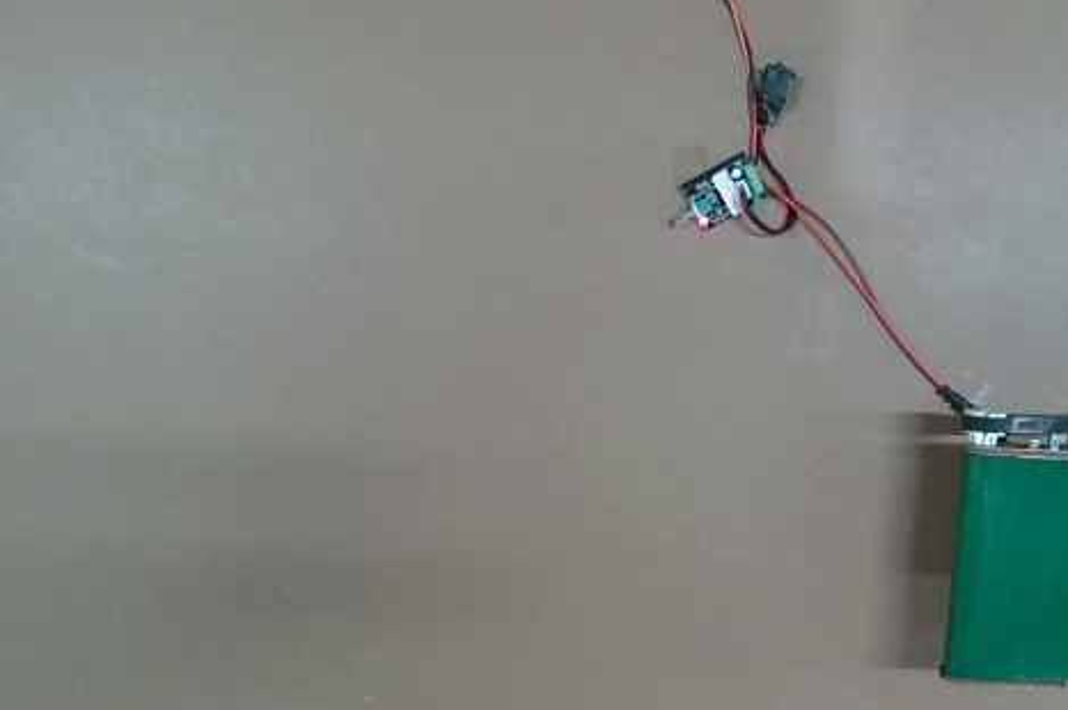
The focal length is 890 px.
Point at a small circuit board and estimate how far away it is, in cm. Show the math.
Location: (727, 186)
Opposite edges: (674, 219), (756, 174)
Size in pixels = √((756 − 674)² + (219 − 174)²) = 94 px
Physical size ≈ 6.3 cm
Distance = focal length × physical size ÷ size in pixels = 890 × 6.3 ÷ 94 = 59.6 cm
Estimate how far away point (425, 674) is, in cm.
63.7
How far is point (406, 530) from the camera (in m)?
0.624
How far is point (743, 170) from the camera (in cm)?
59.4
